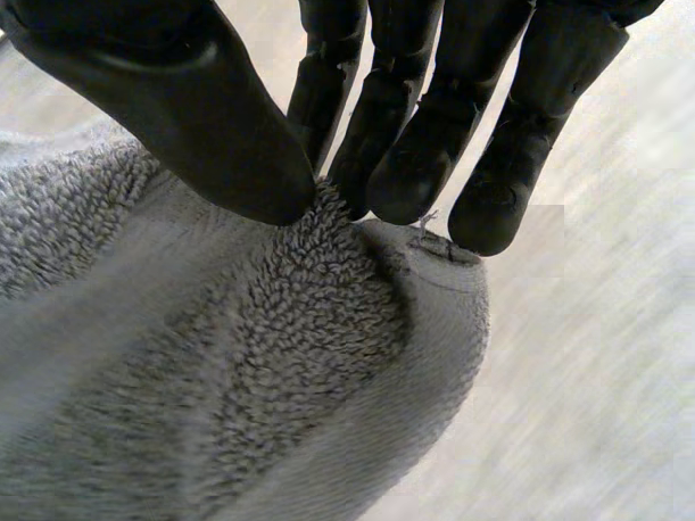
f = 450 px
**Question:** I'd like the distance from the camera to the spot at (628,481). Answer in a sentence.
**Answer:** The spot at (628,481) lies at roughly 46.4 cm from the camera.

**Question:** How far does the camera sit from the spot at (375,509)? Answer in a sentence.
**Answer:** Looking through the camera, the spot at (375,509) is about 48.8 cm away.

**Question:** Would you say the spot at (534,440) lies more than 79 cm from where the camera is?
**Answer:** nope

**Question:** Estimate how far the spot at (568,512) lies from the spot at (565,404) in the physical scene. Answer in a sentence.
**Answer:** The Euclidean distance from the spot at (565,404) to the spot at (568,512) measures 10.7 cm.

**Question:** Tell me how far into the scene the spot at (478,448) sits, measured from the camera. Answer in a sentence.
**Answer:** From the viewpoint of this photo, the spot at (478,448) is 49.0 cm away.

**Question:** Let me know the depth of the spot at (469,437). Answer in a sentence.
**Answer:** The depth at the spot at (469,437) is 49.4 cm.

